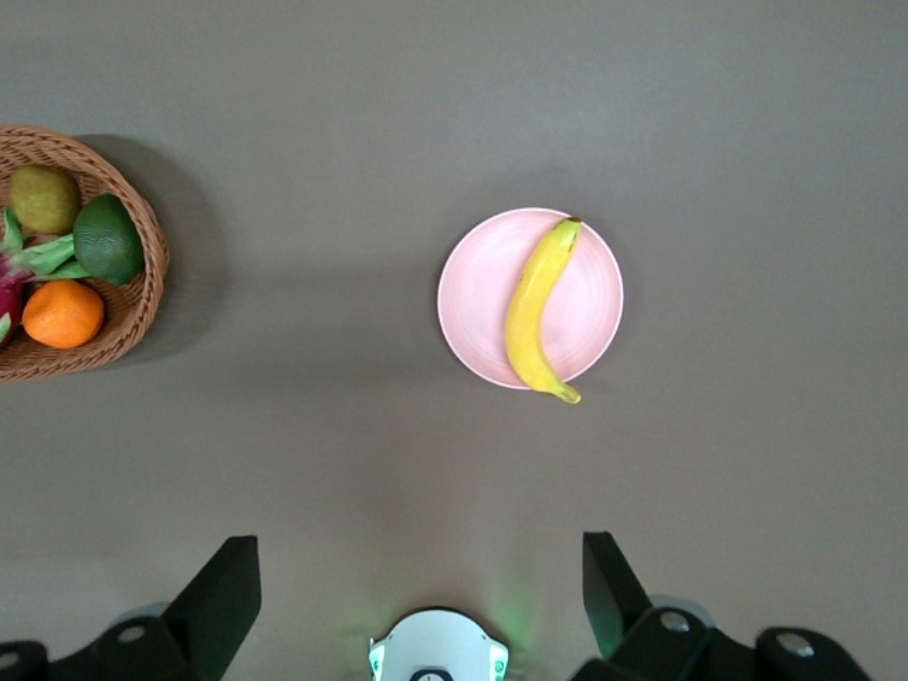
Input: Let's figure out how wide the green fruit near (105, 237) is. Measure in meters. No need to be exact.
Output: Width-wise, the green fruit near (105, 237) comes in at 0.06 meters.
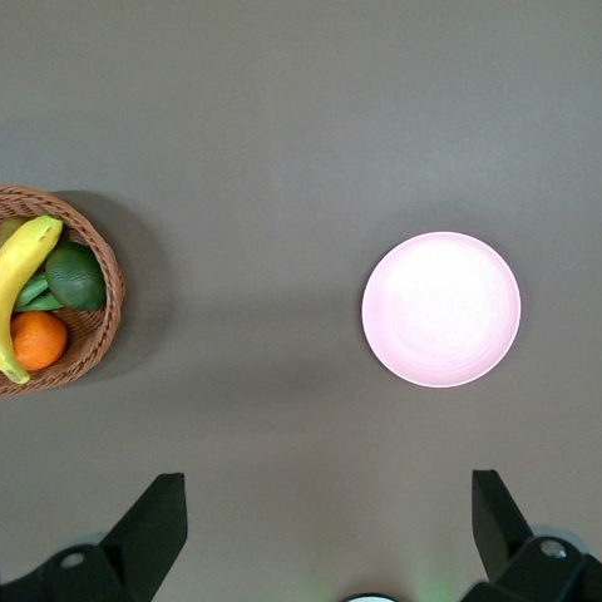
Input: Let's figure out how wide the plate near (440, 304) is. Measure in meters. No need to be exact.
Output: Width-wise, the plate near (440, 304) comes in at 0.20 meters.
